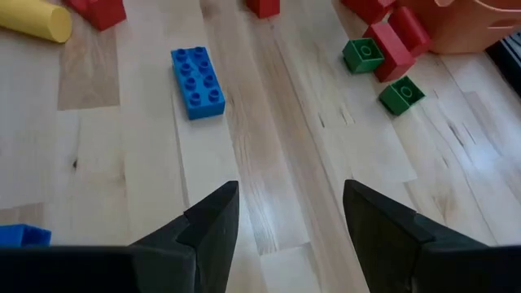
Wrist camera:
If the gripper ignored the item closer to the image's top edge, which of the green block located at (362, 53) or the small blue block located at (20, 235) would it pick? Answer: The small blue block.
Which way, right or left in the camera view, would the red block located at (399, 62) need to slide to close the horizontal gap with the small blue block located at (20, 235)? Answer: Left.
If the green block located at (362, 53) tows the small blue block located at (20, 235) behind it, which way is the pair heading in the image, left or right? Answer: Right.
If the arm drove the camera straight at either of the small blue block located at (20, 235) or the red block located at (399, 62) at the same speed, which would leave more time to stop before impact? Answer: The red block.
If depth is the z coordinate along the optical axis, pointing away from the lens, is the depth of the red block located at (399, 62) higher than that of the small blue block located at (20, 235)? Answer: Yes.
